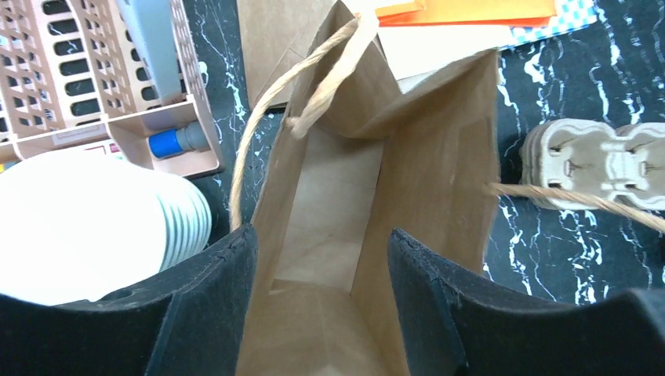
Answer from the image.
Does the camera see point 592,151 at a greater distance than point 20,356?
Answer:
yes
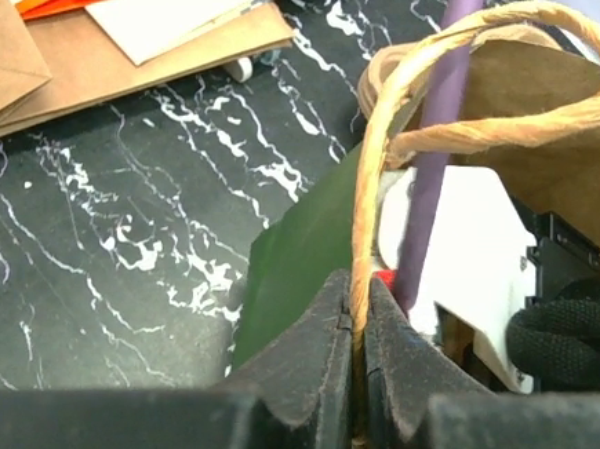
Does the camera see point 545,272 at a greater distance than point 31,103?
Answer:
no
